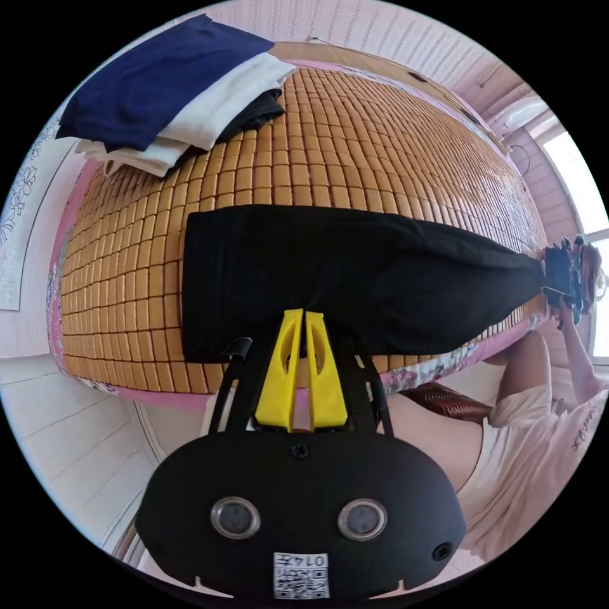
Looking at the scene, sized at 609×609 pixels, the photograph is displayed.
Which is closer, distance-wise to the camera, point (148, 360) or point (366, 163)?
point (148, 360)

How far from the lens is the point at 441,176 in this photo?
12.19 inches

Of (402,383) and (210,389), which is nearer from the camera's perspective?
(210,389)

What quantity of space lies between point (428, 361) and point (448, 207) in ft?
1.169

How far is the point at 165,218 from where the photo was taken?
232mm

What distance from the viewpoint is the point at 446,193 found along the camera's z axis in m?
0.303

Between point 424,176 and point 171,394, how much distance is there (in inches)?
27.31

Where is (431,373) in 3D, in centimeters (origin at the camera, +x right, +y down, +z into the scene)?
(25.7, 12.8, 30.3)

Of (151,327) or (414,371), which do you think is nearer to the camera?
(151,327)

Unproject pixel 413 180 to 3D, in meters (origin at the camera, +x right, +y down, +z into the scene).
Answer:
(0.236, -0.287, 0.287)

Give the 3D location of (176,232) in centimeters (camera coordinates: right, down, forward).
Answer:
(-21.6, -13.1, 23.5)

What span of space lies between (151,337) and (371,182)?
0.473 meters

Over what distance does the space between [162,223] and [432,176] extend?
608 mm

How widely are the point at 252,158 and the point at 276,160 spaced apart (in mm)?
46

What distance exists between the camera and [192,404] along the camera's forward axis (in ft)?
0.817

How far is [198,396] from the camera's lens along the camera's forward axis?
0.779ft

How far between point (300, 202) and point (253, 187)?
0.085 meters

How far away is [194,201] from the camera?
0.786 ft

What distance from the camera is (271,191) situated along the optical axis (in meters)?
0.253

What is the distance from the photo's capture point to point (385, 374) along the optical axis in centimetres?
27.4

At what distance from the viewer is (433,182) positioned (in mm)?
300
